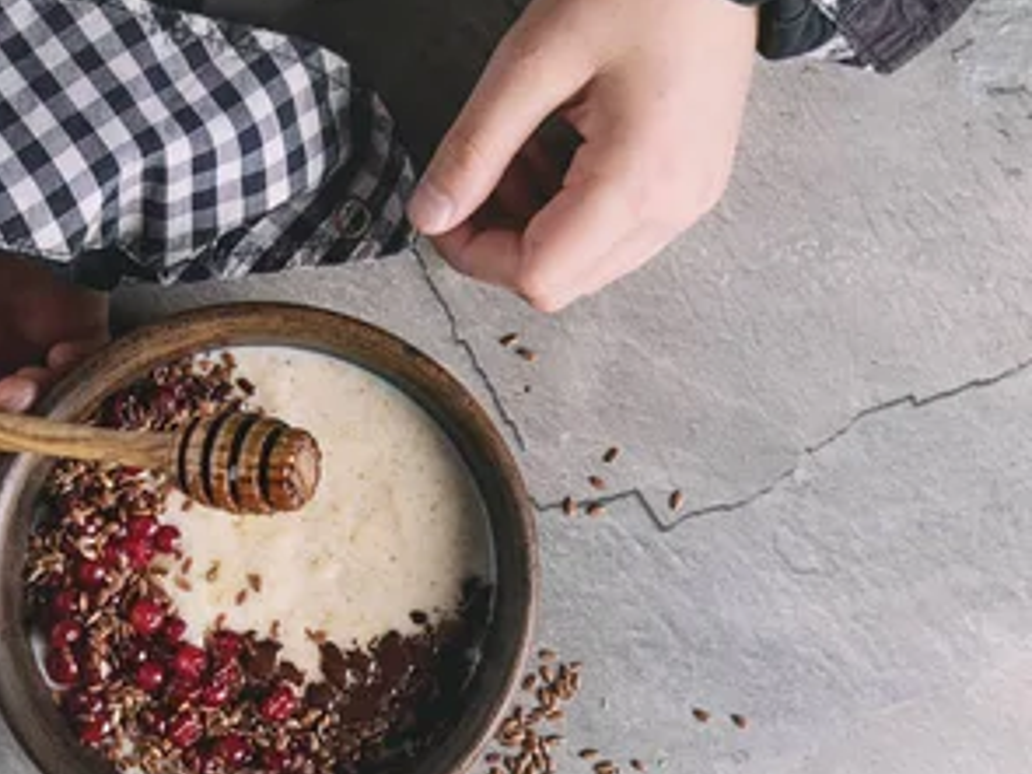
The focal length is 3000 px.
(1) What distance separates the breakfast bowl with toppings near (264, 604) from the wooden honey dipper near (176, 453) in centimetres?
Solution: 6.5 centimetres
